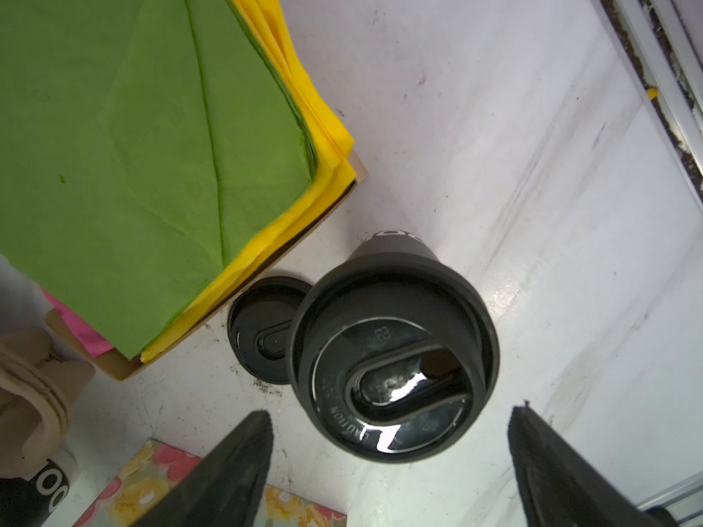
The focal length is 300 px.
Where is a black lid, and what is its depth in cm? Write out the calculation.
Position in the image: (262, 313)
Endpoints: (253, 375), (275, 276)
Size in the image = √((275 − 253)² + (375 − 276)²) = 101 px
Physical size ≈ 7.9 cm
Depth = focal length × physical size / size in the image = 300 × 7.9 / 101 = 23.5 cm
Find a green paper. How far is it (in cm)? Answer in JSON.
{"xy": [142, 145], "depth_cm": 16.3}
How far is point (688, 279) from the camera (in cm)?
22.5
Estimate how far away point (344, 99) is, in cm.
19.5
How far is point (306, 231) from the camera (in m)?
0.180
